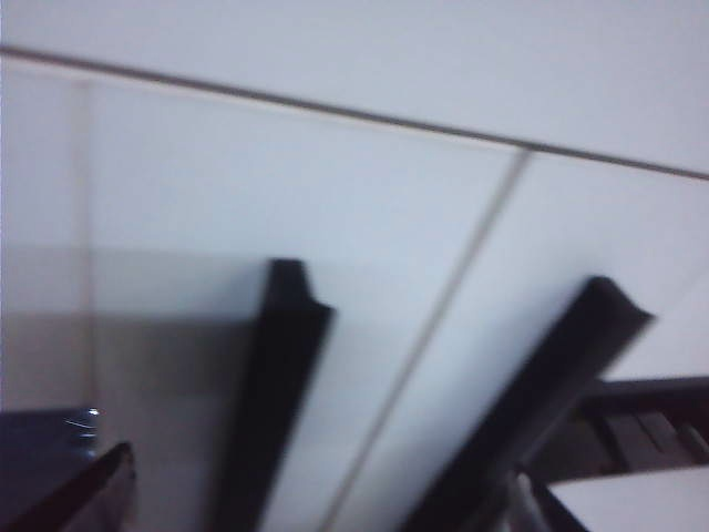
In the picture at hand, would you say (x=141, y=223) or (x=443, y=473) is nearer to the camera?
(x=141, y=223)

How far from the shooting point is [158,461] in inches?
5.22

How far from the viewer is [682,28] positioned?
0.09 m

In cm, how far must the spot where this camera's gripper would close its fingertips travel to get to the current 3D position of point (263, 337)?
2.7

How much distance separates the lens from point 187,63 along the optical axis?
70 millimetres

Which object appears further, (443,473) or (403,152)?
(443,473)

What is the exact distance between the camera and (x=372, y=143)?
87 millimetres

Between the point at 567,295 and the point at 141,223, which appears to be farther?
the point at 567,295

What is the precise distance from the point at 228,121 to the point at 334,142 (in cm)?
1.7

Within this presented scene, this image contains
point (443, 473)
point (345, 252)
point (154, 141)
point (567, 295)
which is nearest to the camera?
point (154, 141)

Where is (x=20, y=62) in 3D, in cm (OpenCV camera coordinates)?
(-4.5, -2.7, 6.5)

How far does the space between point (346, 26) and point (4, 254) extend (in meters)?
0.07

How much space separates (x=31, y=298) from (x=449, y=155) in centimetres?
8.0

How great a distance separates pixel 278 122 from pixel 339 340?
5.7cm

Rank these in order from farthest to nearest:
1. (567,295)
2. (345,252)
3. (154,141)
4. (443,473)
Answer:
(443,473)
(567,295)
(345,252)
(154,141)

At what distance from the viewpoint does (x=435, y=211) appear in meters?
0.10

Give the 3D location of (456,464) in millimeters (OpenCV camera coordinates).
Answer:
(32, 67, 171)

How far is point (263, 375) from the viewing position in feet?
0.35

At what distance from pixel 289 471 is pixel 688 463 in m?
0.16

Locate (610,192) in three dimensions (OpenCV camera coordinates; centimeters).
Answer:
(5.4, -1.7, 11.1)

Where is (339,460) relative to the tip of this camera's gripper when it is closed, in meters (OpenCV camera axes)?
(0.002, 0.023, 0.064)

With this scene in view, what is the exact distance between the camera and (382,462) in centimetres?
16.6

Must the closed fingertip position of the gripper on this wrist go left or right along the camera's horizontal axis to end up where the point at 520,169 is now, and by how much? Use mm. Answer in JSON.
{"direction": "right", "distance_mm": 40}

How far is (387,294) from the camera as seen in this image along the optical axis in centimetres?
11.3

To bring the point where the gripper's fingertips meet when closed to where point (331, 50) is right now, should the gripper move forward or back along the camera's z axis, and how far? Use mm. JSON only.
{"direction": "back", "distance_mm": 21}

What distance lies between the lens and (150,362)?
0.11 m

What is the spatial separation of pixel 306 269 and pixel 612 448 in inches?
6.15
